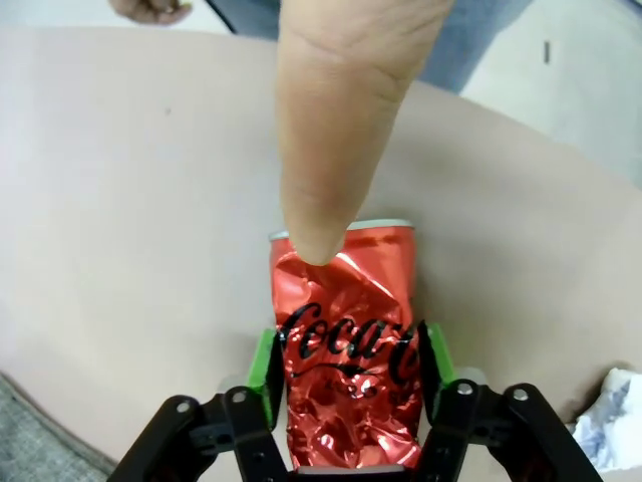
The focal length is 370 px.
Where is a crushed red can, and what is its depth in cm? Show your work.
Position in the image: (344, 311)
Endpoints: (283, 348), (417, 342)
Size in the image = sqrt((417 - 283)**2 + (348 - 342)**2) = 134 px
Real size ~ 4.3 cm
Depth = focal length * real size / size in the image = 370 * 4.3 / 134 = 11.9 cm
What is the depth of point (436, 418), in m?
0.087
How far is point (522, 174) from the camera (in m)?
0.139
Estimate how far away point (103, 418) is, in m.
0.183
